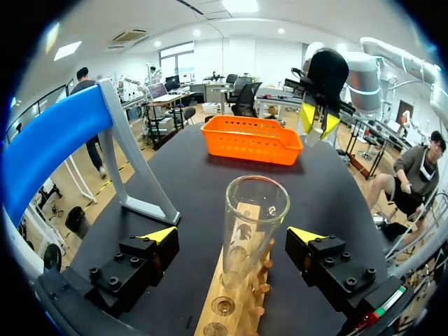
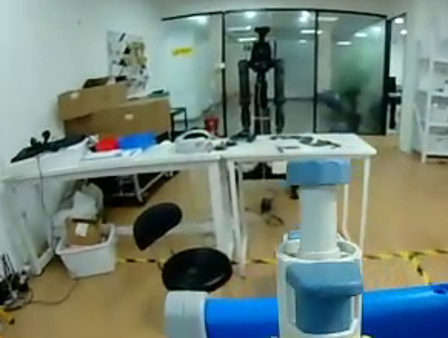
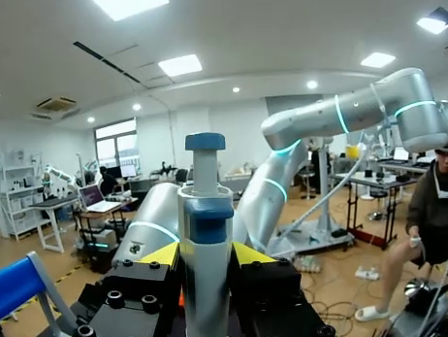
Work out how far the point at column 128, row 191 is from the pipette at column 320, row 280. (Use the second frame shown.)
3190 mm

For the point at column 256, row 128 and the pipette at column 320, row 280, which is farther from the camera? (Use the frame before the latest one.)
the point at column 256, row 128

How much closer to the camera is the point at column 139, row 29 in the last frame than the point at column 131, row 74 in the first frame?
1527 mm

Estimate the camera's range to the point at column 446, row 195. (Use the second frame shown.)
2680 mm

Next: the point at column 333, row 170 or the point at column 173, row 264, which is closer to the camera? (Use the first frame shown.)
the point at column 173, row 264

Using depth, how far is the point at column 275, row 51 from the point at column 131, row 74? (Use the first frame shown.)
4835 mm

